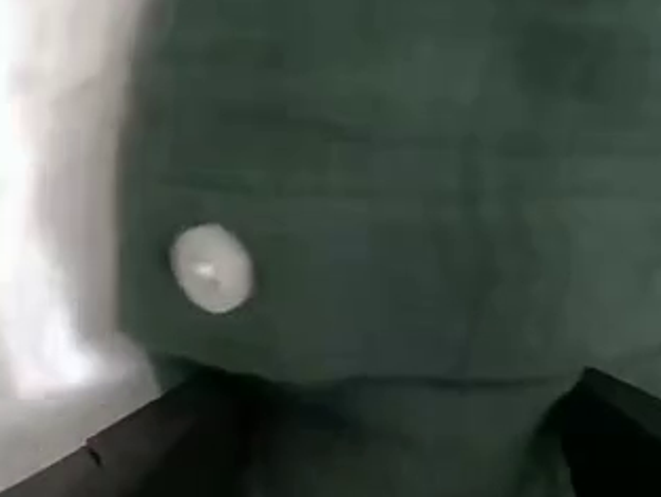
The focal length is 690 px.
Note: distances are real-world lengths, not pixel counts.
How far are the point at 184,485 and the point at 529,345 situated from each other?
0.172 ft

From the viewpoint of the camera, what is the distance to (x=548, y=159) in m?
0.100

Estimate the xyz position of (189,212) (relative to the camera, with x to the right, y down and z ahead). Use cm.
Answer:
(-1.9, -0.5, 9.3)

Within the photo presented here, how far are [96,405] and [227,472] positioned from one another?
0.81 inches

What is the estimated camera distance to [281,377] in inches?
3.73

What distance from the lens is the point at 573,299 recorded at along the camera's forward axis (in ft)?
0.333

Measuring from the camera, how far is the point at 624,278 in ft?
0.349

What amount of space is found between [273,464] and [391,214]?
0.040 m

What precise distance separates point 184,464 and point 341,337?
0.094 feet

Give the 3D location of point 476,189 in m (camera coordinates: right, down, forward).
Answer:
(0.021, -0.008, 0.096)

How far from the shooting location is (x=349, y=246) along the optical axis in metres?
0.094

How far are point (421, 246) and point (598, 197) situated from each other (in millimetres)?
30

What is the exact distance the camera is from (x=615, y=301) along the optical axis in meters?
0.106

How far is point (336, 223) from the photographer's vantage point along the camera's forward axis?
0.094m

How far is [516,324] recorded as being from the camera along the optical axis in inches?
3.88

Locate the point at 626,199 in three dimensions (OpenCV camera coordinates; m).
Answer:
(0.046, -0.007, 0.105)

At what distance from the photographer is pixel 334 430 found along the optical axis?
98 millimetres

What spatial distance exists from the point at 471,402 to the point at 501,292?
0.054 feet
